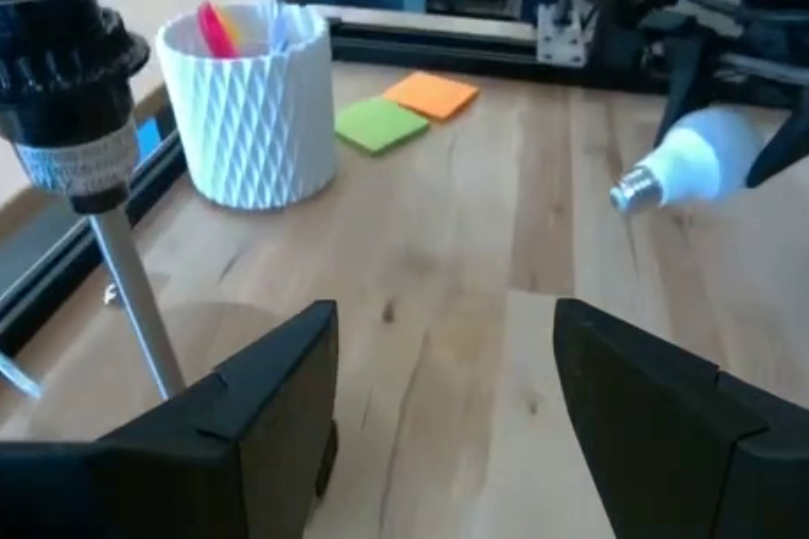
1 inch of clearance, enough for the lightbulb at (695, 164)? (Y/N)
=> N
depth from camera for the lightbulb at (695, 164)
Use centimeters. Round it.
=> 34 centimeters
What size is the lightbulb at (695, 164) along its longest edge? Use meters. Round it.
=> 0.08 meters
